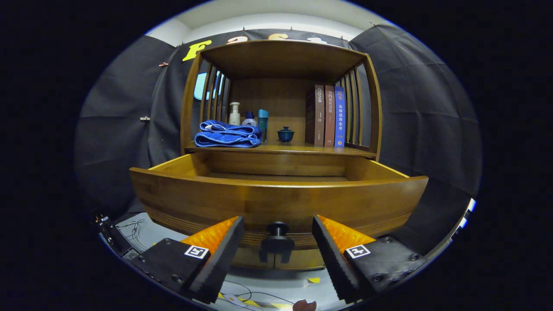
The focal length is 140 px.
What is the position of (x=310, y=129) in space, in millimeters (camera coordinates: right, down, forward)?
(123, -146, 544)

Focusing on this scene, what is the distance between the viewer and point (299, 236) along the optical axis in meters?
0.164

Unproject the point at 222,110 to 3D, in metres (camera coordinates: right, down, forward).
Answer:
(-0.262, -0.264, 0.572)

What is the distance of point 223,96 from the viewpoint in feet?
1.891

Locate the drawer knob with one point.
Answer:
(278, 229)

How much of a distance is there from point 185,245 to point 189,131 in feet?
1.233

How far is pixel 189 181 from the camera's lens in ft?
0.500

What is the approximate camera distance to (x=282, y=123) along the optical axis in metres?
0.639

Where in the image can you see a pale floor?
(276,287)

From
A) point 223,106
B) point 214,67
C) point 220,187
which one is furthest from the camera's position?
point 223,106

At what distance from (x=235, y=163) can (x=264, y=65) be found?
0.459 m

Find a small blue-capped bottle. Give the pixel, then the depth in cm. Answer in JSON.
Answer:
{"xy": [249, 119], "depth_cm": 52.9}

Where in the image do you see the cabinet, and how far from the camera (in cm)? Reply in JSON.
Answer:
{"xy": [281, 58], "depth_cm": 38.3}

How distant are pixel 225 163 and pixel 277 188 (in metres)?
0.334

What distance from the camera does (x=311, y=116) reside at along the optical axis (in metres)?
0.522

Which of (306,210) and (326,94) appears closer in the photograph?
(306,210)

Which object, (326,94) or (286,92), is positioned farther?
(286,92)

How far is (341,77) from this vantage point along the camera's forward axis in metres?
0.486

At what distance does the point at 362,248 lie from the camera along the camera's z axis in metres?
0.060

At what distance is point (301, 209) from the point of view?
15.8 cm

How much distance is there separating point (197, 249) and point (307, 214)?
13.2cm

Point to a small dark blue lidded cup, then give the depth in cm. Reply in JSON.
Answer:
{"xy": [285, 134], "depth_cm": 53.9}

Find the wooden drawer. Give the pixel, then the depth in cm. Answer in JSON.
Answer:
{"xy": [276, 203], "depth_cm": 15.6}
